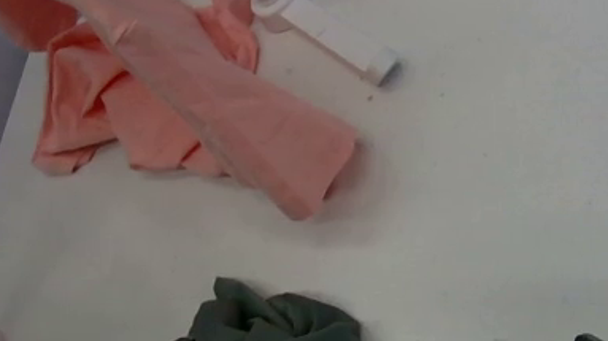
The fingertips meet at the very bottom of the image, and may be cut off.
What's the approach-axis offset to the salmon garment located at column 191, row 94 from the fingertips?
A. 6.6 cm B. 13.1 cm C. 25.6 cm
C. 25.6 cm
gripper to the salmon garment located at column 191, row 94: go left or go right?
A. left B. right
A. left
